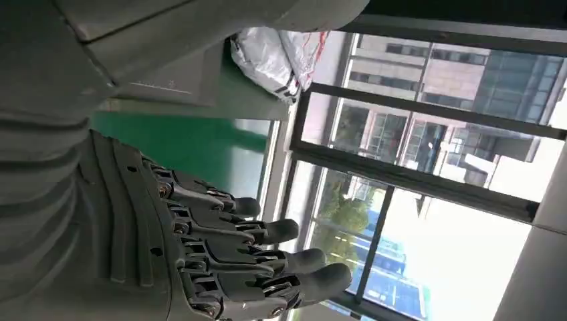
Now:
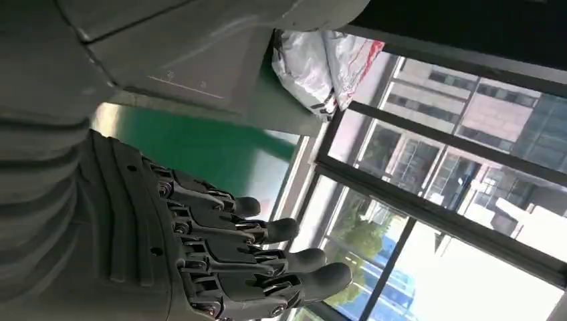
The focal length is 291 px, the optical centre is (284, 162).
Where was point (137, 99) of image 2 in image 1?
[111, 104]
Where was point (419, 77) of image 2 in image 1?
[376, 51]
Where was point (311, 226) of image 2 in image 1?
[297, 212]
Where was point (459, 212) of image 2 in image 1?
[434, 174]
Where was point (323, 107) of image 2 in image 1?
[287, 90]
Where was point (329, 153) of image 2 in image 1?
[303, 138]
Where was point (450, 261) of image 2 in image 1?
[434, 222]
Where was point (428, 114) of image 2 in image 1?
[391, 86]
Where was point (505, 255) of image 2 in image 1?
[480, 205]
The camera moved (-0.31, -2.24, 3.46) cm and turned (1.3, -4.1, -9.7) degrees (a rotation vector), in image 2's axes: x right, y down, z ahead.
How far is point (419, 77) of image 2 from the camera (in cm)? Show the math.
In image 1: (376, 51)
Lens distortion: small
With the camera's turn undone = (376, 51) rotated by (-1.3, 4.1, 9.7) degrees = (416, 75)
Parallax in x = 416 - 419 = -3 px, too small to triangulate
Depth by eye ≈ 252.9 cm
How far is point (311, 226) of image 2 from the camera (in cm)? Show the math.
In image 1: (297, 212)
Lens distortion: small
With the camera's turn undone = (297, 212) rotated by (-1.3, 4.1, 9.7) degrees = (309, 222)
Parallax in y = 222 - 226 = -4 px, too small to triangulate
Depth by eye ≈ 284.1 cm
